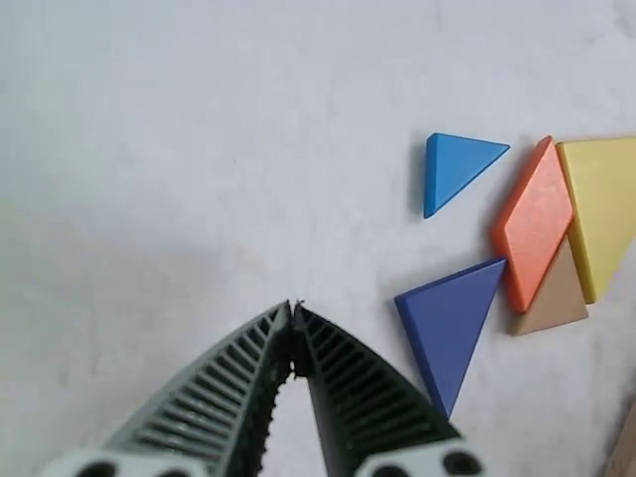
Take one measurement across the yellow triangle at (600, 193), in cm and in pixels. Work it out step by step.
Physical span ≈ 6.0 cm
Opposite edges: (596, 139), (607, 285)
Span in the image = √((607 − 596)² + (285 − 139)²) = 146 px
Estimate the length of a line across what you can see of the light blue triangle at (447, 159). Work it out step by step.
Physical span ≈ 2.4 cm
Opposite edges: (428, 137), (469, 184)
Span in the image = √((469 − 428)² + (184 − 137)²) = 62 px
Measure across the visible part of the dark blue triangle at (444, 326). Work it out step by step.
Physical span ≈ 3.1 cm
Opposite edges: (398, 309), (478, 339)
Span in the image = √((478 − 398)² + (339 − 309)²) = 85 px
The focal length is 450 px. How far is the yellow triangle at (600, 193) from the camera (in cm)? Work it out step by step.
Depth = focal length × physical span / span in the image = 450 × 6.0 / 146 = 18.5 cm
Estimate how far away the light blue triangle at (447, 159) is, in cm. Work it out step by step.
Depth = focal length × physical span / span in the image = 450 × 2.4 / 62 = 17.4 cm
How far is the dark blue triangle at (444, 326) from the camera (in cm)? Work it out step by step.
Depth = focal length × physical span / span in the image = 450 × 3.1 / 85 = 16.4 cm
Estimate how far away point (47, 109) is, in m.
0.16
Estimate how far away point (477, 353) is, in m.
0.17
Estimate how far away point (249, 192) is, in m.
0.17
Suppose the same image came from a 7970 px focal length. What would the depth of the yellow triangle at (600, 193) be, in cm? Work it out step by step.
Depth = focal length × physical span / span in the image = 7970 × 6.0 / 146 = 327.5 cm
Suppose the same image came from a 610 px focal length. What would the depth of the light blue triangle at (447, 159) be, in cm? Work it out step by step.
Depth = focal length × physical span / span in the image = 610 × 2.4 / 62 = 23.6 cm
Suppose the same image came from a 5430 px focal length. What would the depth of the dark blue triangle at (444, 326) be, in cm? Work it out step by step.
Depth = focal length × physical span / span in the image = 5430 × 3.1 / 85 = 198.0 cm
